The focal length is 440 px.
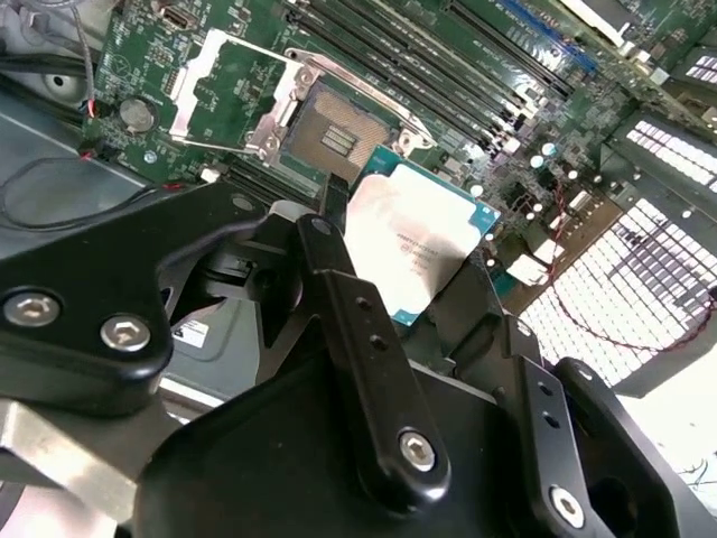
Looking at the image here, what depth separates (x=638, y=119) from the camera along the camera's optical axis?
25.9 centimetres

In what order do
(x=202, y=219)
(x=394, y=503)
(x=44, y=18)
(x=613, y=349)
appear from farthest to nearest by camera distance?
1. (x=44, y=18)
2. (x=613, y=349)
3. (x=202, y=219)
4. (x=394, y=503)

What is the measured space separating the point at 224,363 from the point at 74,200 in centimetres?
12.7

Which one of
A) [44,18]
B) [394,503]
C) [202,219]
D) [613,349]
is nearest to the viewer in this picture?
[394,503]

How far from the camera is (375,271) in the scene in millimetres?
147

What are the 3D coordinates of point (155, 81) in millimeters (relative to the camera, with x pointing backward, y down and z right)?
(-262, -110, -120)

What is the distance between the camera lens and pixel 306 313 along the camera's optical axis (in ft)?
0.307

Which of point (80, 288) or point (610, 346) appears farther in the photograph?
point (610, 346)

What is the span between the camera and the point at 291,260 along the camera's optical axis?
0.356ft

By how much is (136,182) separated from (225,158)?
2.48 inches

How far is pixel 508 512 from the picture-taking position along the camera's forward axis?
0.229 ft

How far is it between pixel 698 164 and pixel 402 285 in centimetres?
16.7

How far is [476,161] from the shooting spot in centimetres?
28.3

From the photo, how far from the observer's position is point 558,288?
283 mm

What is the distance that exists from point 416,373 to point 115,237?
0.206 feet

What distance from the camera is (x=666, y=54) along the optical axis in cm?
24.8

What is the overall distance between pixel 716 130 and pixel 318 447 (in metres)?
0.240

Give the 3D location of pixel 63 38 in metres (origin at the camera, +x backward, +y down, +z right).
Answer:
(-0.264, -0.137, -0.177)

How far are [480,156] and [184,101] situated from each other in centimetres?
17.6

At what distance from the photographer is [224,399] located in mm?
195

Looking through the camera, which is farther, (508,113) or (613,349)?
(508,113)

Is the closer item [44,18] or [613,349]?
[613,349]

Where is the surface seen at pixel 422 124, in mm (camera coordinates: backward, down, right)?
(-271, -87, 40)
